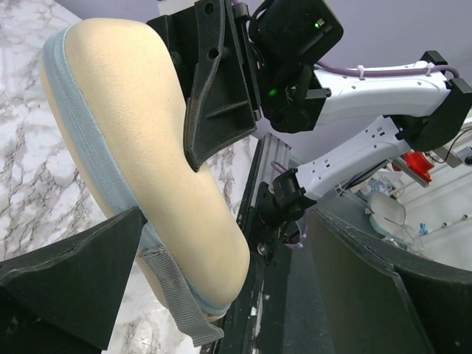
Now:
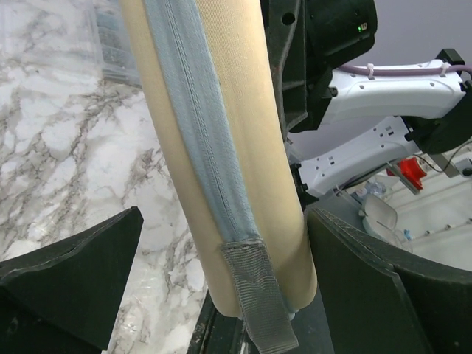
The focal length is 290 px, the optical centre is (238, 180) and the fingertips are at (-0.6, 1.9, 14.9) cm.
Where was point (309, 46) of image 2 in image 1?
[272, 56]
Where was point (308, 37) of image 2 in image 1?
[267, 50]
